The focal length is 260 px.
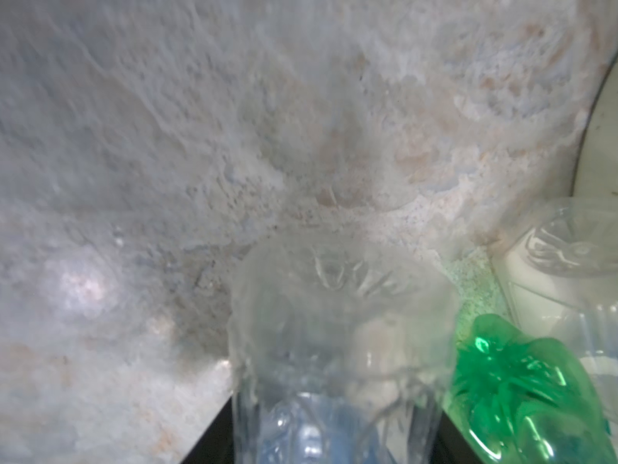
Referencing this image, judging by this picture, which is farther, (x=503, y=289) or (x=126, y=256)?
(x=503, y=289)

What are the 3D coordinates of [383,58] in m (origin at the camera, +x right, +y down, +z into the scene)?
(0.029, -0.063, 0.101)

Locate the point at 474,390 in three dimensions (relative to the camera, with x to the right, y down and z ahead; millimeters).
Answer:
(70, 63, 104)

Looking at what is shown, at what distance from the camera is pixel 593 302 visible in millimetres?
93

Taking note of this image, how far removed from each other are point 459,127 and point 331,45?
67 mm

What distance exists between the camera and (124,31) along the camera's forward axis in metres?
0.081

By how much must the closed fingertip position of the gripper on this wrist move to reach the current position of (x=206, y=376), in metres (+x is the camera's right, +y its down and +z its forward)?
(-0.047, 0.001, 0.014)

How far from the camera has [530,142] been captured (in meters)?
0.129

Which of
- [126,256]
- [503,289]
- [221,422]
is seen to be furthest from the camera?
[503,289]

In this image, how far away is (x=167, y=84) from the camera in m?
0.086

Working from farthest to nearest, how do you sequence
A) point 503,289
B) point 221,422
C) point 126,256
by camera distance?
1. point 503,289
2. point 126,256
3. point 221,422

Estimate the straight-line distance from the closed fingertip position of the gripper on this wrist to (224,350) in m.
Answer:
0.043

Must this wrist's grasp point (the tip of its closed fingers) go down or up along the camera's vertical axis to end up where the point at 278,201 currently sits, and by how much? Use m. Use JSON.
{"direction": "up", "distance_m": 0.064}

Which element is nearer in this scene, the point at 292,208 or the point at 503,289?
the point at 292,208

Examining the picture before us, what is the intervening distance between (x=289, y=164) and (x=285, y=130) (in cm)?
1.1

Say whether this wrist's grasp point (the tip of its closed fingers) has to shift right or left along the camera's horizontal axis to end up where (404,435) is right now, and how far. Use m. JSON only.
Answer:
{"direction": "right", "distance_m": 0.023}

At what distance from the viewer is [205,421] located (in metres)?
0.110

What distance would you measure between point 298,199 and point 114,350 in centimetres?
8.3

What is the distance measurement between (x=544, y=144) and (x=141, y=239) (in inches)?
7.57

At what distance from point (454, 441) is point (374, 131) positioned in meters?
0.098

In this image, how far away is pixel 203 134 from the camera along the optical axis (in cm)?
9.1

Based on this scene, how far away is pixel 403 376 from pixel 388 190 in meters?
0.069

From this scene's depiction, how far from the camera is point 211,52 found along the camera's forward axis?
0.286 ft

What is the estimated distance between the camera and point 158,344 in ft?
0.327

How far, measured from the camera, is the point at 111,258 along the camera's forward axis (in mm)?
91

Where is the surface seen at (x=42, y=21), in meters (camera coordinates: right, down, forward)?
(-0.071, -0.053, 0.076)
